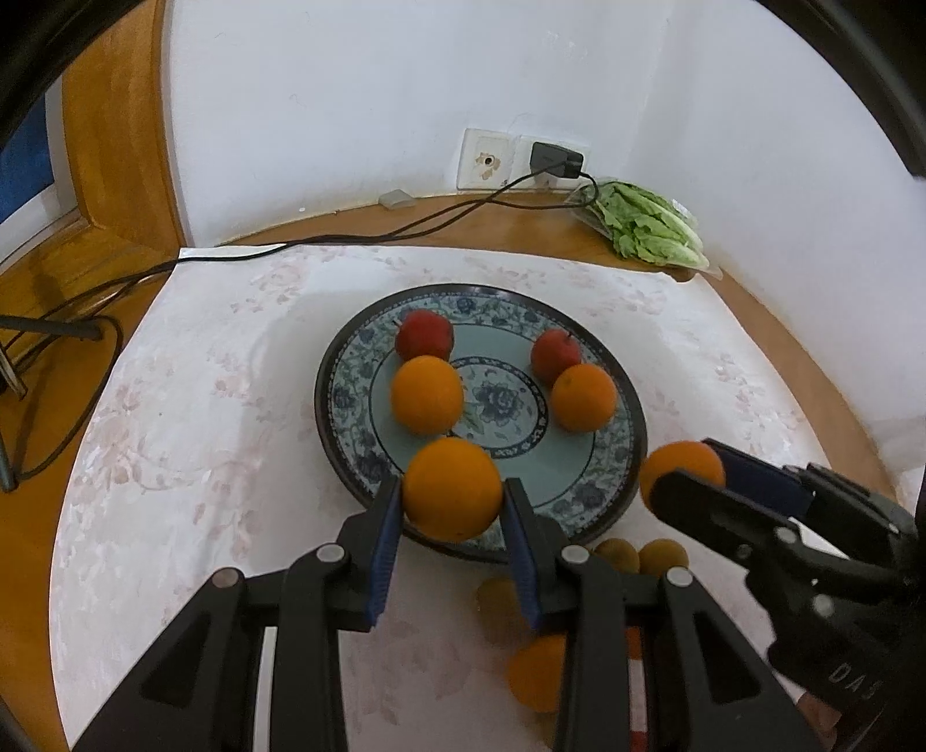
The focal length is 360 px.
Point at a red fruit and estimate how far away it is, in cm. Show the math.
Pixel: (426, 332)
Opposite edges: (396, 335), (453, 334)
Size in pixels = √((453 − 396)² + (335 − 334)²) = 57 px
Actual size ≈ 2.9 cm
Distance from the camera = focal length × actual size / size in pixels = 360 × 2.9 / 57 = 18.3 cm
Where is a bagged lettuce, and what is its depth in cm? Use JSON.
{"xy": [651, 228], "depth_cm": 36.3}
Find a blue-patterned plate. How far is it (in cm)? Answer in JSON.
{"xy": [580, 479], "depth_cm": 16.4}
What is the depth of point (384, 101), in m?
0.273
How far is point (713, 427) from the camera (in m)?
0.209
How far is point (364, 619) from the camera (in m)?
0.066
